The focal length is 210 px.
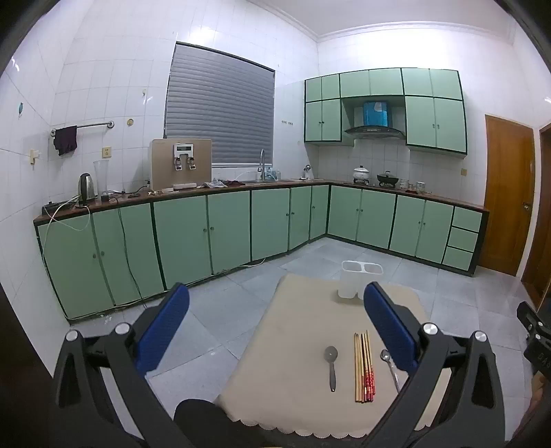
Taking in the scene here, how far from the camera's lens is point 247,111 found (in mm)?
2211

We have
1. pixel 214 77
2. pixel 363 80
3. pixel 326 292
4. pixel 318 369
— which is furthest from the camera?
pixel 363 80

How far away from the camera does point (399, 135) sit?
7.063 feet

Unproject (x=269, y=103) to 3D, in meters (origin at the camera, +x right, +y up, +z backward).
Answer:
(-0.086, 1.584, -2.411)

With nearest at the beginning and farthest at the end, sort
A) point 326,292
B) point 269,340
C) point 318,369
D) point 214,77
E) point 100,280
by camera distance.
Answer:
point 318,369 → point 269,340 → point 326,292 → point 100,280 → point 214,77

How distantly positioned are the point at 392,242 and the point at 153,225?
2.499m

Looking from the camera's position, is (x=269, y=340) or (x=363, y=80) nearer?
(x=269, y=340)

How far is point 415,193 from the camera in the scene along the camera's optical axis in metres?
2.069

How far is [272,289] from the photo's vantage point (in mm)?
1679

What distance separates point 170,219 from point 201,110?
1.198m

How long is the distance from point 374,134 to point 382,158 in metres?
0.426

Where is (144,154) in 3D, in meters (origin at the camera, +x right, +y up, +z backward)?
(-1.151, 0.629, -1.523)

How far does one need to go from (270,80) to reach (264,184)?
1.573 m

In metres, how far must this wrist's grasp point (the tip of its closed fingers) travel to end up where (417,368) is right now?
0.097

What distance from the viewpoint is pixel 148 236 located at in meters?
1.261

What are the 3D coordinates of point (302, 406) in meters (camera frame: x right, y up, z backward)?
(0.055, -0.372, -0.319)

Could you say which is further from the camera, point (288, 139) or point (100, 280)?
point (288, 139)

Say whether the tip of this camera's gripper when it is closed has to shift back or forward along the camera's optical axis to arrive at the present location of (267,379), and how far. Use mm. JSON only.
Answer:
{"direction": "forward", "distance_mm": 261}

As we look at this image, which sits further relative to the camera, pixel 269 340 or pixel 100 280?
pixel 100 280

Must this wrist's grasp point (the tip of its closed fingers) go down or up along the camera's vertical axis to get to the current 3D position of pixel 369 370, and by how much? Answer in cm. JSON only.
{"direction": "down", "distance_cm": 31.8}

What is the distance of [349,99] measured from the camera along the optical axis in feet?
8.041

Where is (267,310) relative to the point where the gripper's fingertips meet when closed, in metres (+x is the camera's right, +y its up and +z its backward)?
(-0.029, -0.238, -0.522)

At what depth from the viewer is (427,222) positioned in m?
1.960

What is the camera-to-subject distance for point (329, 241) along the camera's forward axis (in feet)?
9.317

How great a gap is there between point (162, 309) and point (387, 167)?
3163 mm

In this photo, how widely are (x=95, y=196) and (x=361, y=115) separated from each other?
341.8 centimetres

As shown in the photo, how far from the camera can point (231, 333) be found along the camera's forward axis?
1160mm
